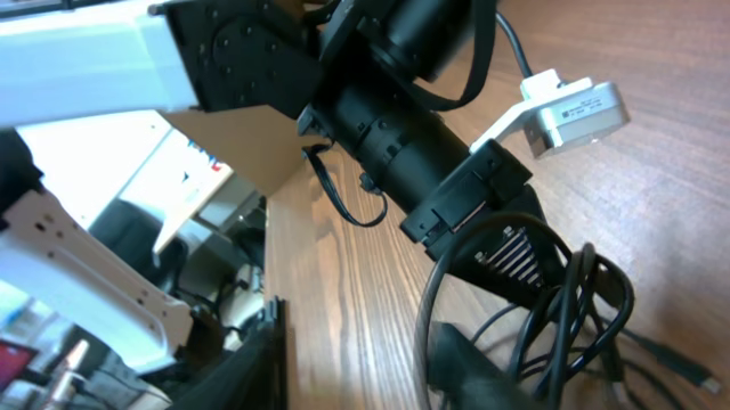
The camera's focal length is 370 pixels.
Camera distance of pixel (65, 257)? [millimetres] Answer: 292 millimetres
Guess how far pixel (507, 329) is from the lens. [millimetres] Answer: 310 millimetres
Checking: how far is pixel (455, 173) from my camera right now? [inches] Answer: 7.0 inches
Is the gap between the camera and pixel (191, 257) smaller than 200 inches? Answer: Yep
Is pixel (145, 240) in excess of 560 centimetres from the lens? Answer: Nope
